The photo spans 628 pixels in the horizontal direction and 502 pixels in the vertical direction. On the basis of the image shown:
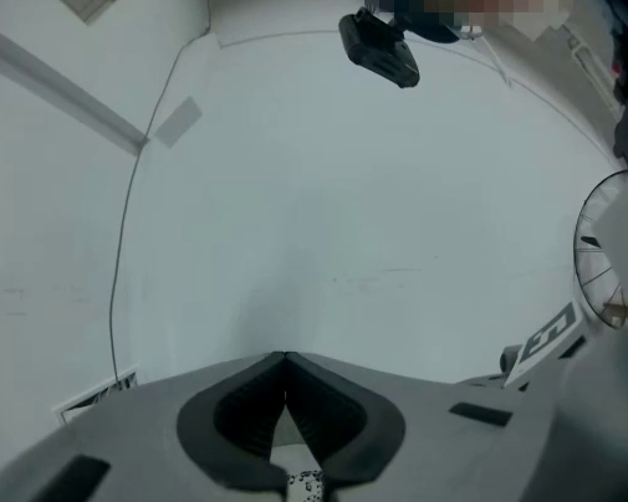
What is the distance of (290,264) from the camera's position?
54.6cm

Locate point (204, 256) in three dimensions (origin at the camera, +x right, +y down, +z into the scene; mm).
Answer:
(-349, 15, 538)

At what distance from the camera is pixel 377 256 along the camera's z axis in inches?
21.89

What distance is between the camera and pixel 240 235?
548 mm

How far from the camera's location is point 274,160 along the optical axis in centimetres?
56.9

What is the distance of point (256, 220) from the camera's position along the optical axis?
553mm

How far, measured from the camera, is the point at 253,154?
569mm

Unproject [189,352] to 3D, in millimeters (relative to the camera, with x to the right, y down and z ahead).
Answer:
(-422, 354, 509)

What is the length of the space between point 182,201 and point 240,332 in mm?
492

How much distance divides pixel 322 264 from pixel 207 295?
1.249 ft

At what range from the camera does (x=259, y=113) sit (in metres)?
0.58

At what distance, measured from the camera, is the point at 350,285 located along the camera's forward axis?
54.7 centimetres

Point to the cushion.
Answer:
(306, 497)

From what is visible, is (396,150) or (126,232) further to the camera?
(396,150)

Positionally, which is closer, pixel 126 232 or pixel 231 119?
pixel 126 232

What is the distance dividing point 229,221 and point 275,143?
304 mm

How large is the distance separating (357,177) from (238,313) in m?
0.57
